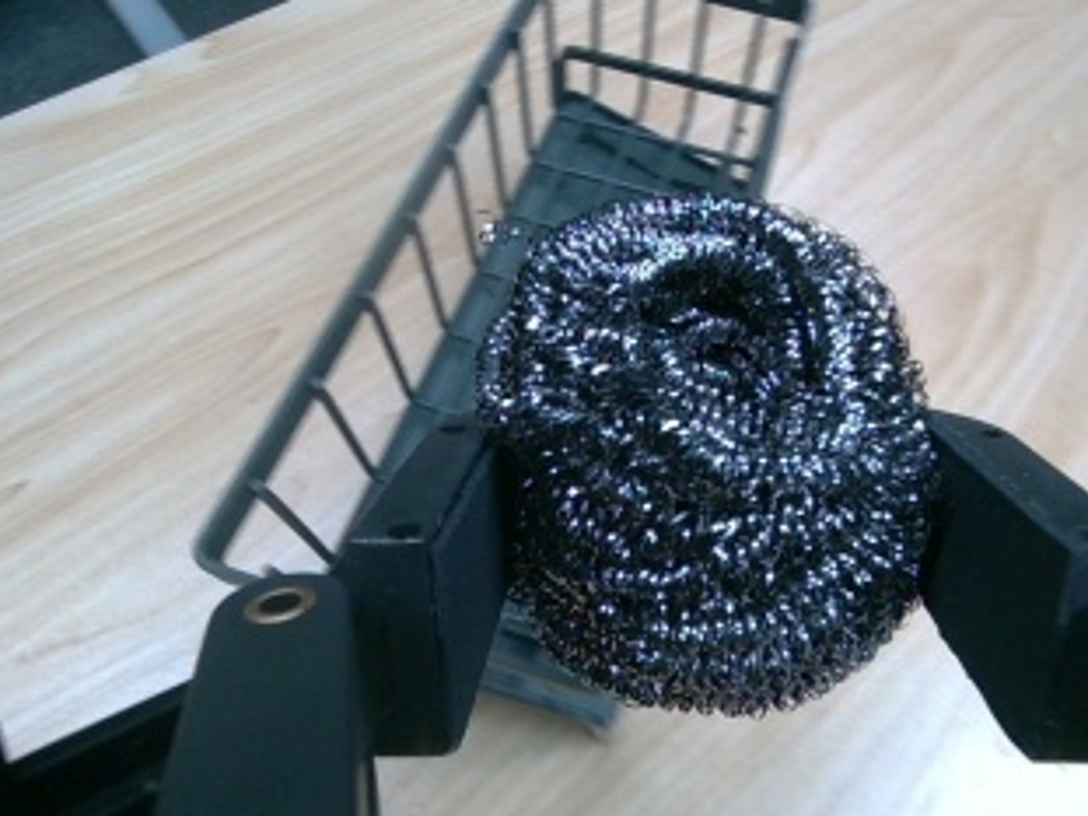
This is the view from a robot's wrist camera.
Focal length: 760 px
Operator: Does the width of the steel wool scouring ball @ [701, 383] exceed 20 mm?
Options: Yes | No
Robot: Yes
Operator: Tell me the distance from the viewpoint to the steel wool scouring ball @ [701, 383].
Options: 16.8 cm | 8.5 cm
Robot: 8.5 cm
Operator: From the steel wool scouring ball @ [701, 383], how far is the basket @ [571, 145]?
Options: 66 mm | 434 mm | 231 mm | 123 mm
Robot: 231 mm
